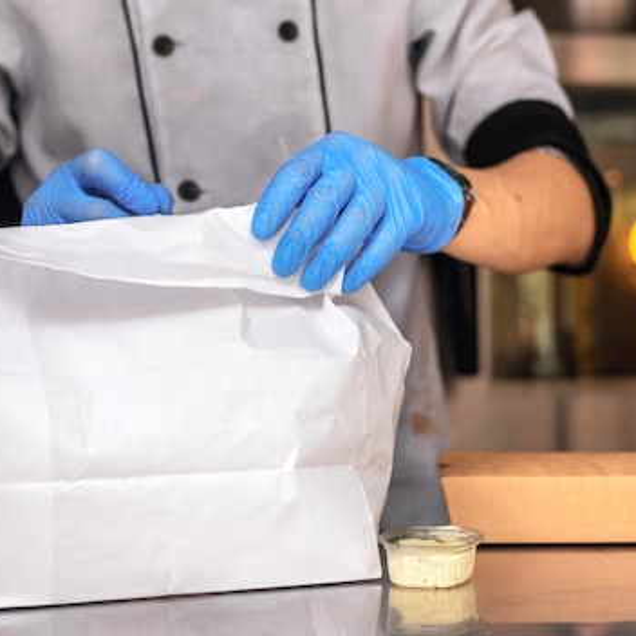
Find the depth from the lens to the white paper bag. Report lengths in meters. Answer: 1.34 m
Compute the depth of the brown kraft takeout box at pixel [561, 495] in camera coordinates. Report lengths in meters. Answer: 1.50 m
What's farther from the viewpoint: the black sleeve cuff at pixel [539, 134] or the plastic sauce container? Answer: The black sleeve cuff
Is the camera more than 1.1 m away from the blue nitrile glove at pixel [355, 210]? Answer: Yes
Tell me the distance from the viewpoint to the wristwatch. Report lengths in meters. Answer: 1.65 m
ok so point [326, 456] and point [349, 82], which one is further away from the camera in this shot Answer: Point [349, 82]
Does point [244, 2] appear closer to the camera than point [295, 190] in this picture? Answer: No
